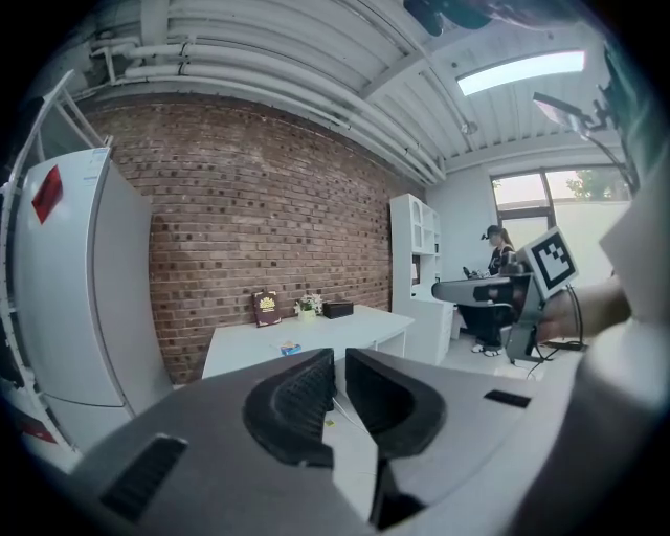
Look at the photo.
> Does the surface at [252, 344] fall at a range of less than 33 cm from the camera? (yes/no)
No.
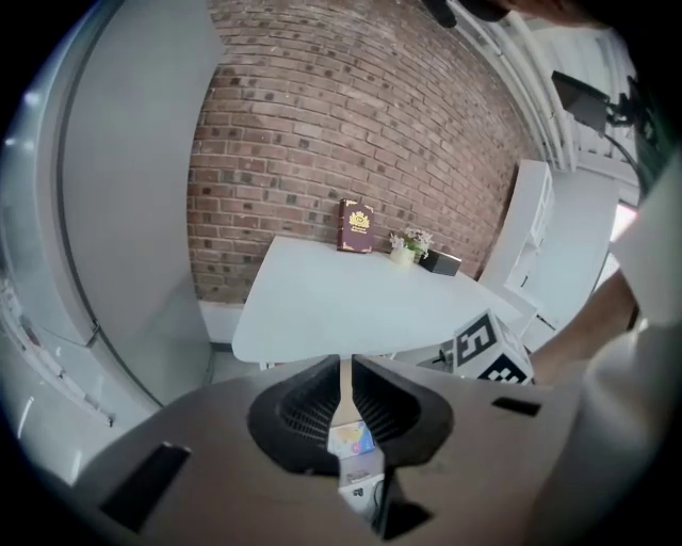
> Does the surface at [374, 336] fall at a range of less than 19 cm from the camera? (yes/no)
No.
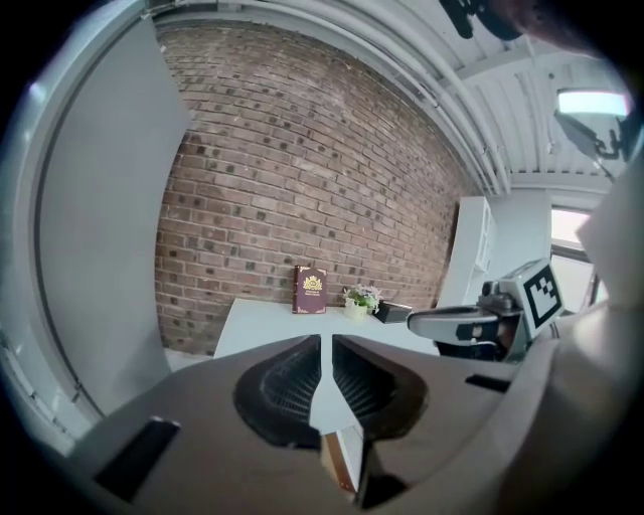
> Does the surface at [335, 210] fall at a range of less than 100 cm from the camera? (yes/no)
Yes.
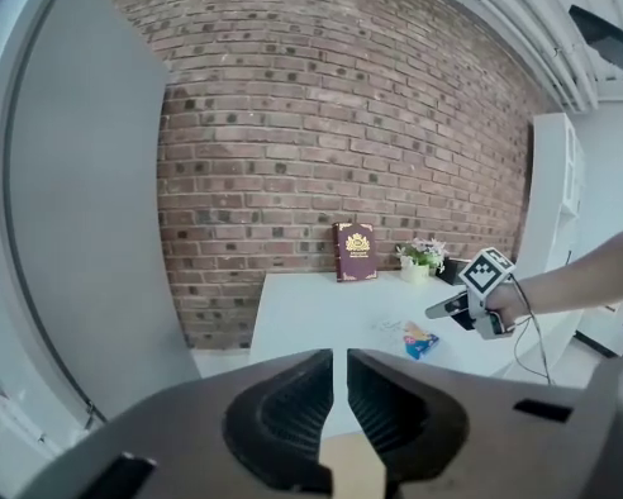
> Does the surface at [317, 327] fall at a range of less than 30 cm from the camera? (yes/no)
No.
